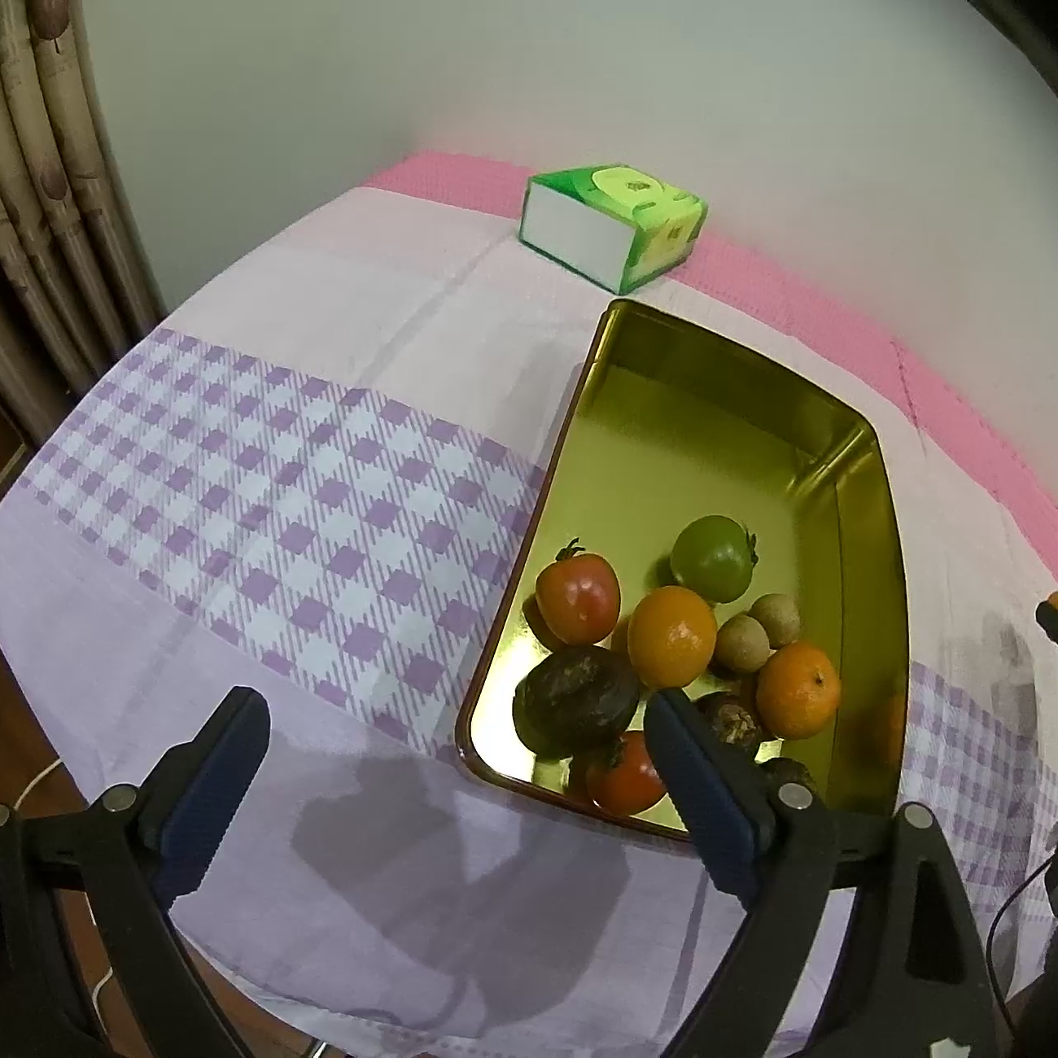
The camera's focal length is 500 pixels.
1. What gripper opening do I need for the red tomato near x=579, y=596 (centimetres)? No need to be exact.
It's about 3 centimetres across.
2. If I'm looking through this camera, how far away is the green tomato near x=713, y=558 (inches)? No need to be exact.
Somewhere near 7 inches.
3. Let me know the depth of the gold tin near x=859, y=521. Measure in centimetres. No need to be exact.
Roughly 21 centimetres from the viewpoint.
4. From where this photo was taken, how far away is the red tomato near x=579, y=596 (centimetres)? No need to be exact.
That's 17 centimetres.
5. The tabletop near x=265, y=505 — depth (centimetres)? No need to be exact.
Around 21 centimetres.
